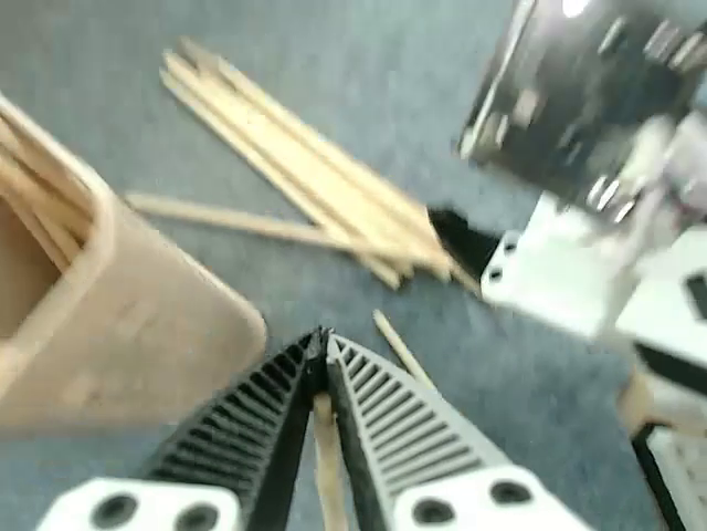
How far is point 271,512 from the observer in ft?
0.279

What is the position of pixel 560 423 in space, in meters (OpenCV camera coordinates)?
(0.105, 0.080, 0.251)

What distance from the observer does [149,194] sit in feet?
1.037

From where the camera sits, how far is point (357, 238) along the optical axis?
0.961 feet

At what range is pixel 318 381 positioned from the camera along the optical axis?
0.122 meters

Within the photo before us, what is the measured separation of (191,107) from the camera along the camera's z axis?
0.334 meters

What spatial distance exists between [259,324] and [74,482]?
0.124 meters

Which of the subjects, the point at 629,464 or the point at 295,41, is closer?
the point at 629,464

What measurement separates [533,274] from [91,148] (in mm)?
295

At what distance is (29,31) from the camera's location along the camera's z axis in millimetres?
364

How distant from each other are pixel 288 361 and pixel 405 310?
0.554 feet

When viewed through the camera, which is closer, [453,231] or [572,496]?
[453,231]

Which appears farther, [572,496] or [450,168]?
[450,168]

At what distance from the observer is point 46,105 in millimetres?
342

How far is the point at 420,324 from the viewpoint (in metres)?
0.275

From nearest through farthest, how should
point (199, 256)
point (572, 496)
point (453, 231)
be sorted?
point (453, 231)
point (572, 496)
point (199, 256)

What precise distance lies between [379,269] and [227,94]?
0.527 ft

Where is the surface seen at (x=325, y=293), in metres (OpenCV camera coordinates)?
(-0.015, 0.017, 0.285)

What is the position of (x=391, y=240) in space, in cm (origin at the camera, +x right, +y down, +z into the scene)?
(2.4, -1.3, 29.0)

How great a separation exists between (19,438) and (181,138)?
0.198 m

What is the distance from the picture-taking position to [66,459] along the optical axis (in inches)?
10.43

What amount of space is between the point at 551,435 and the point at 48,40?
0.418 meters

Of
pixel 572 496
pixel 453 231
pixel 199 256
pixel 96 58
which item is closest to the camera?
pixel 453 231
